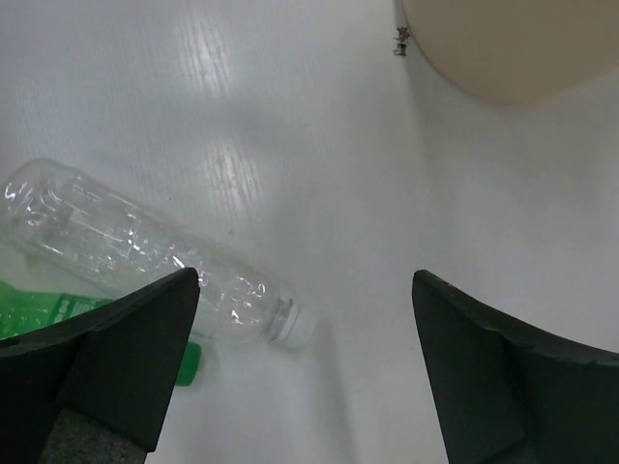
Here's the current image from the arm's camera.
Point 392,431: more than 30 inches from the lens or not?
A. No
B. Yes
A. No
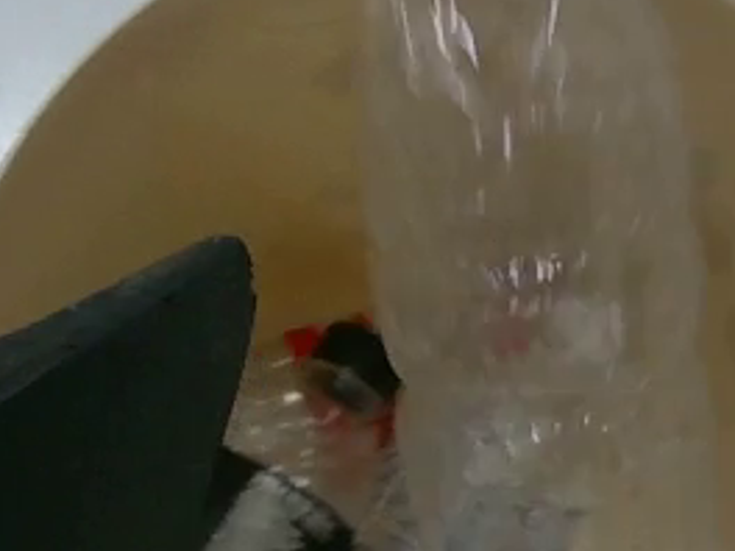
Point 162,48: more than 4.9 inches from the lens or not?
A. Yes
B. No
A. Yes
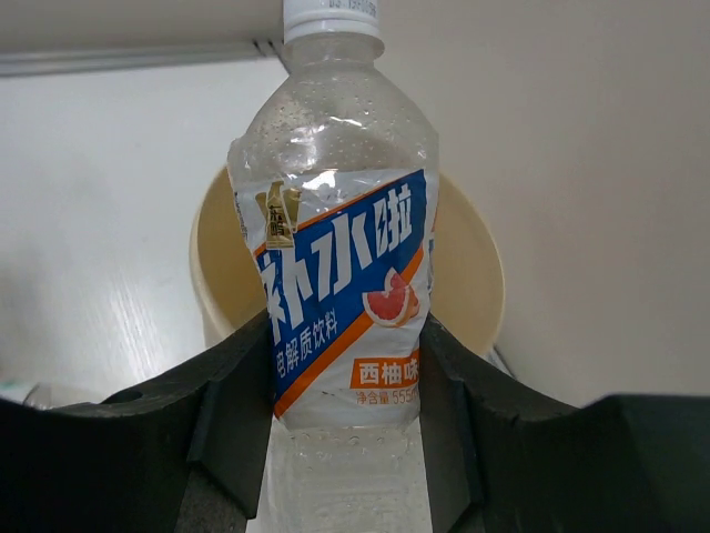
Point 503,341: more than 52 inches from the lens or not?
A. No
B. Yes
A. No
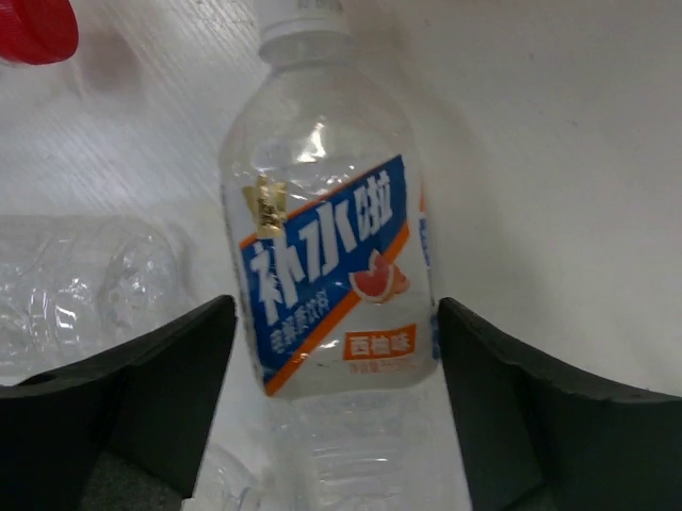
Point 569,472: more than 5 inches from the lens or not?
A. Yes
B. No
B. No
